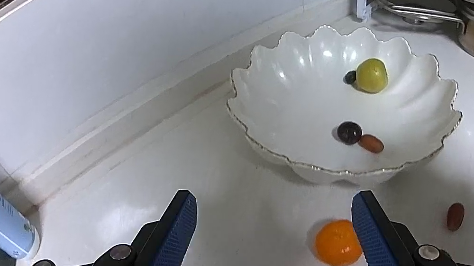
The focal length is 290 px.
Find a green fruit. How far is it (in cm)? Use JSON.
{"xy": [370, 75], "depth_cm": 38.1}
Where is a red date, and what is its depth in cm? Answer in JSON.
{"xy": [455, 216], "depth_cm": 24.5}
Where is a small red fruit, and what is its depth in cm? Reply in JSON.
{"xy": [372, 144], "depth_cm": 32.2}
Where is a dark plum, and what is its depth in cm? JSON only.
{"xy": [349, 133], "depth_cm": 32.8}
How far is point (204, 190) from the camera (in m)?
0.322
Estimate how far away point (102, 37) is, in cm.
31.3
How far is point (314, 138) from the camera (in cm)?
35.4
